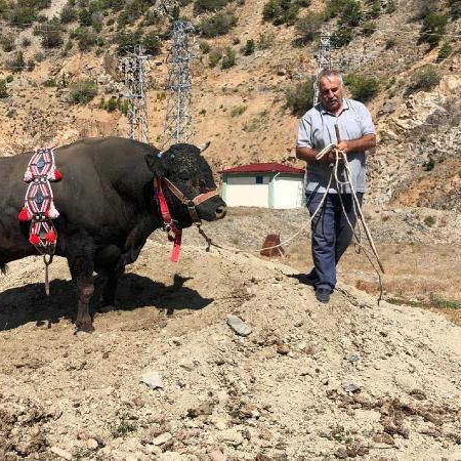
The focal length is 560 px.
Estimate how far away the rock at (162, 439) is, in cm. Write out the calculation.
Edge pixels: (152, 444), (171, 434)
Physical span ~ 19.2 cm
Apparent span = sqrt((171 - 152)**2 + (444 - 434)**2) = 21 px
Distance from the camera = focal length * physical span / apparent span = 560 * 19.2 / 21 = 512.0 cm
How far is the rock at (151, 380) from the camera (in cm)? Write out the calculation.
Edge pixels: (140, 379), (162, 379)
Physical span ~ 23.3 cm
Apparent span = 162 - 140 = 22 px
Distance from the camera = focal length * physical span / apparent span = 560 * 23.3 / 22 = 593.1 cm
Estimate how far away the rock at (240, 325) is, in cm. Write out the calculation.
Edge pixels: (228, 316), (248, 335)
Physical span ~ 33.2 cm
Apparent span = sqrt((248 - 228)**2 + (335 - 316)**2) = 28 px
Distance from the camera = focal length * physical span / apparent span = 560 * 33.2 / 28 = 664.0 cm
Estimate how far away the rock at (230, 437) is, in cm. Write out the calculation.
Edge pixels: (218, 433), (243, 439)
Physical span ~ 23.8 cm
Apparent span = sqrt((243 - 218)**2 + (439 - 433)**2) = 26 px
Distance from the camera = focal length * physical span / apparent span = 560 * 23.8 / 26 = 512.6 cm
